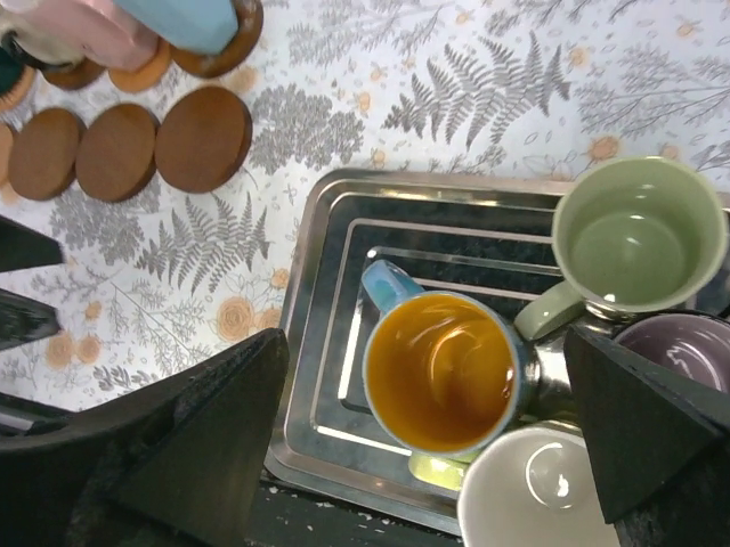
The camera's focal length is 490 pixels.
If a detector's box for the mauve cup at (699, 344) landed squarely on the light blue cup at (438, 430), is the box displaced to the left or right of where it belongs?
Left
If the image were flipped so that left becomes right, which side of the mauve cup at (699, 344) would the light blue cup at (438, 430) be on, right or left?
Right
